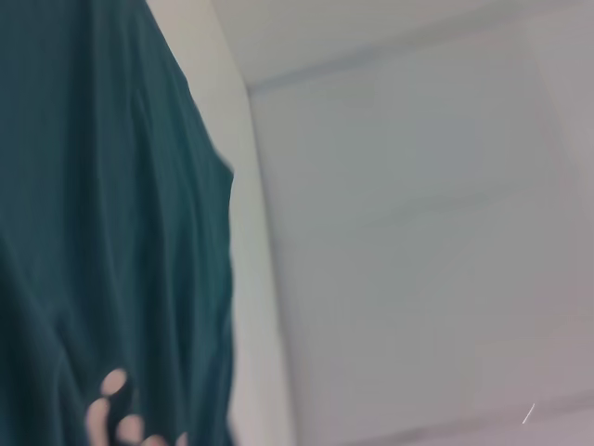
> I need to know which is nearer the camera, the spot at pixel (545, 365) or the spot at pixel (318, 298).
The spot at pixel (545, 365)
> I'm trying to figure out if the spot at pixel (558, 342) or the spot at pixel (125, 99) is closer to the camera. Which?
The spot at pixel (125, 99)
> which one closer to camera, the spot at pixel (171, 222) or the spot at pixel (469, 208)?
The spot at pixel (171, 222)
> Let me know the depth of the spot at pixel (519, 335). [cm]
Approximately 91 cm
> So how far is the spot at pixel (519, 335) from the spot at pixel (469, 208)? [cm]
Approximately 24 cm
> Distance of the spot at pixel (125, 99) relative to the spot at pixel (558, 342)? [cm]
Approximately 75 cm
